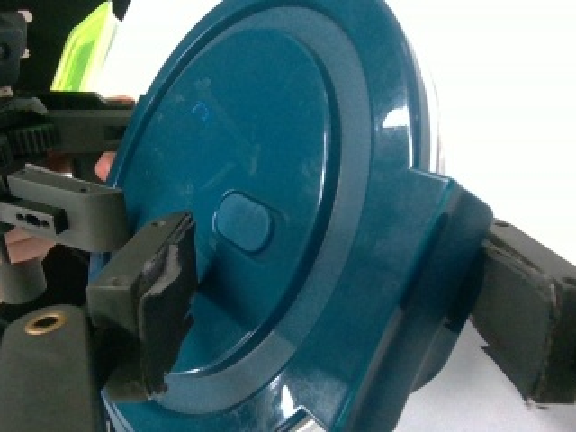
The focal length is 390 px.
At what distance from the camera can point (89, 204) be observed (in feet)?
0.43

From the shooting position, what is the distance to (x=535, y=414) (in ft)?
0.35

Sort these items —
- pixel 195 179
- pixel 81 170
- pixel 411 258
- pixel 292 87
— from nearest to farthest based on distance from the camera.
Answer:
pixel 411 258 < pixel 292 87 < pixel 195 179 < pixel 81 170

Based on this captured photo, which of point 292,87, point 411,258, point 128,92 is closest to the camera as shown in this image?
point 411,258

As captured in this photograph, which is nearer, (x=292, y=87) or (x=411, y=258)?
(x=411, y=258)

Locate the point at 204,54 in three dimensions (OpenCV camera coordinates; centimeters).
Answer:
(-3.3, -6.3, 15.2)

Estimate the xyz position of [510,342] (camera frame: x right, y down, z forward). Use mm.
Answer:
(42, 24, 74)

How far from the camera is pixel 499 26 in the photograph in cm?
14.1

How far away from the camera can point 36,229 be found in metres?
0.14

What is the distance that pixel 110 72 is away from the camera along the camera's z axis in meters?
0.43

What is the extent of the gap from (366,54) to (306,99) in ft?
0.05

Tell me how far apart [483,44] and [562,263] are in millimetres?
106

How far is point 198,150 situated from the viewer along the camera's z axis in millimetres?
140

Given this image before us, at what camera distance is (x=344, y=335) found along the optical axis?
0.233ft

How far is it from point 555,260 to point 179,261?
0.07 m

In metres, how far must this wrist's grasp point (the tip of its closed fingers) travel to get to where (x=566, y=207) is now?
0.07

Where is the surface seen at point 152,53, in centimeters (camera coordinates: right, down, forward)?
(-12.6, -15.1, 36.3)

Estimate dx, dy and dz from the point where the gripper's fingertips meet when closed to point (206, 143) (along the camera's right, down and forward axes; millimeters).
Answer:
(-38, -32, 23)

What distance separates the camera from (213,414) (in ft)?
0.29

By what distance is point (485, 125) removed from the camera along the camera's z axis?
136 mm

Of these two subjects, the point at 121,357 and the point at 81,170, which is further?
the point at 81,170

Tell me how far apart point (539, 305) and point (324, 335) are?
3.8 cm

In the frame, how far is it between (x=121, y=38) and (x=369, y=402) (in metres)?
0.48

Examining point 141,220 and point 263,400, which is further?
point 141,220

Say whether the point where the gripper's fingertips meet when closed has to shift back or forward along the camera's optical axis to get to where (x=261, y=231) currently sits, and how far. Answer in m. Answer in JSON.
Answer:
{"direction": "back", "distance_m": 0.021}

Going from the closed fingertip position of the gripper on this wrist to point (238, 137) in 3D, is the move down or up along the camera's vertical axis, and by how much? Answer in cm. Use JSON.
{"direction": "up", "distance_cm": 2.9}
